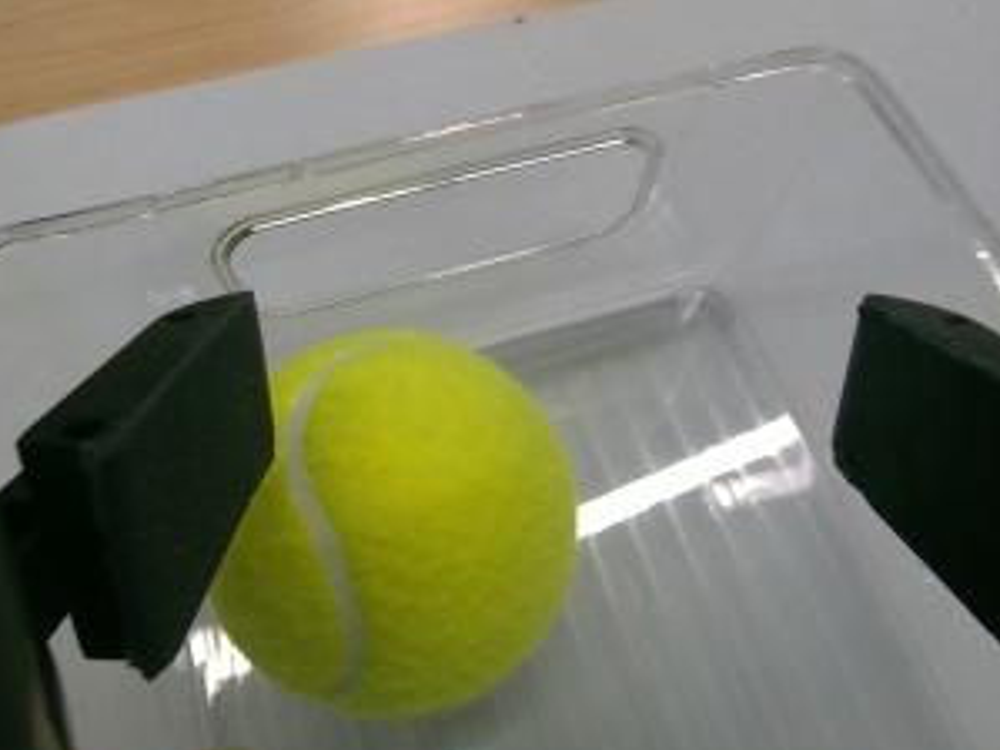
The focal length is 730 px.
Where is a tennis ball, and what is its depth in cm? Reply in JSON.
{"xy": [392, 580], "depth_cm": 10.8}
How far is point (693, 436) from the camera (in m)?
0.18
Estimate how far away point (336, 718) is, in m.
0.15
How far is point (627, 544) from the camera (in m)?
0.17
